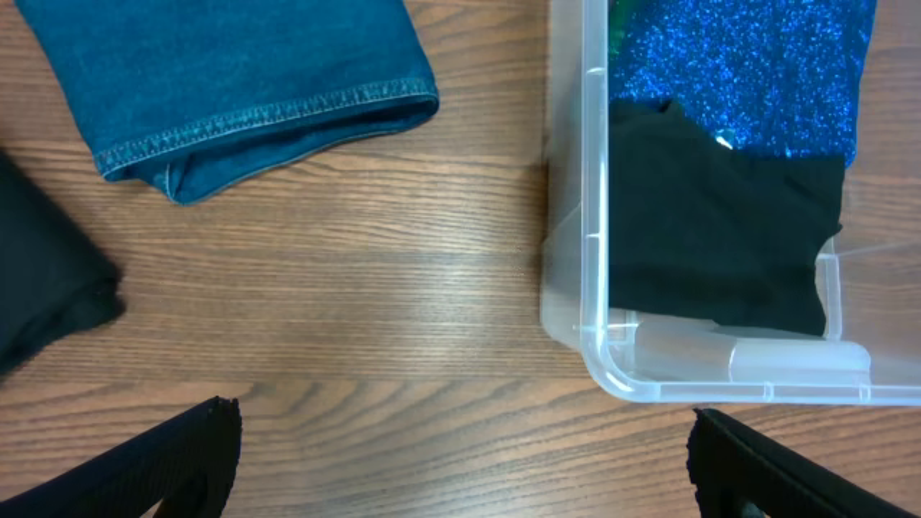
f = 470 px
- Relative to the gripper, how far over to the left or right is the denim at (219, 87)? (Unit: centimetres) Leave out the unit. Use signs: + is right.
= -14.6
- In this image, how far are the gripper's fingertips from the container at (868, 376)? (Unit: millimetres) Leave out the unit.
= 268
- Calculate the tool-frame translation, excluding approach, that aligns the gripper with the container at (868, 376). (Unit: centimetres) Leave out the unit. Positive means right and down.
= (21.8, 9.3)
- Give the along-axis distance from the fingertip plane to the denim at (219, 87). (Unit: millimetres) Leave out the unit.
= 225
